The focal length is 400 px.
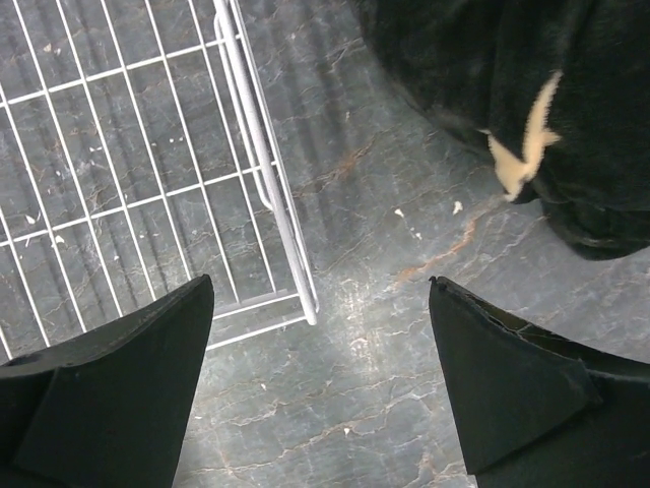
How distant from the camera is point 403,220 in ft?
1.04

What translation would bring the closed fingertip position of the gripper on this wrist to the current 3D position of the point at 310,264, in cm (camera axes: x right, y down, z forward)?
(-1.0, -0.1, 16.7)

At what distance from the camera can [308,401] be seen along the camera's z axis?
327mm

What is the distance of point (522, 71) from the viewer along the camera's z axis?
0.17 meters

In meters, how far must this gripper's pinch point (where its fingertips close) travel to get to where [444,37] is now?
0.14

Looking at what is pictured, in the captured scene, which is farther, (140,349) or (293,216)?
(293,216)

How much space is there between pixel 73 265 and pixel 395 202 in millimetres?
257

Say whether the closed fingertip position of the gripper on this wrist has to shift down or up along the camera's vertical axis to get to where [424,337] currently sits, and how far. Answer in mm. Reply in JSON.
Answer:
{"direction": "down", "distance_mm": 59}

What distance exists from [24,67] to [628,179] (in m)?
0.40

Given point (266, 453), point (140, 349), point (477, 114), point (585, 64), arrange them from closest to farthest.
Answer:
point (140, 349) → point (585, 64) → point (477, 114) → point (266, 453)

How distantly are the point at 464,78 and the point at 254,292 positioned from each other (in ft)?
0.69

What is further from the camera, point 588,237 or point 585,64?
point 588,237

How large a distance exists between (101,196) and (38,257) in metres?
0.07

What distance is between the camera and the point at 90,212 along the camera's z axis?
0.997 feet

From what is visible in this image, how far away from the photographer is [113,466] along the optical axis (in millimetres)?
81

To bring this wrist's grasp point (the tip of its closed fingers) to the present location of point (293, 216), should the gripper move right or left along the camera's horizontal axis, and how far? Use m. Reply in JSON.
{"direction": "left", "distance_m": 0.023}

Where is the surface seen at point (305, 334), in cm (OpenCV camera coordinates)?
(-1.6, 7.3, 32.2)

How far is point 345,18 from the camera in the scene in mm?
301

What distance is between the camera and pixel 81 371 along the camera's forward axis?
2.72 inches

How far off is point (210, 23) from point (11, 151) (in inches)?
7.04

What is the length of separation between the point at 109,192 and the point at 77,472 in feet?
0.90

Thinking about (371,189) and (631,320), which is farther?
(631,320)

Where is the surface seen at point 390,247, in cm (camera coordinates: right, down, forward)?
(5.3, 0.2, 31.9)

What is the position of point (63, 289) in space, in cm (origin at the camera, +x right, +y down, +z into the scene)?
(-20.5, 3.4, 30.8)

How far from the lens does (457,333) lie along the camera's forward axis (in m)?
0.12

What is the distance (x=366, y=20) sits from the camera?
23.0 cm

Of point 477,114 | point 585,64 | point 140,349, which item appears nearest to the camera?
point 140,349
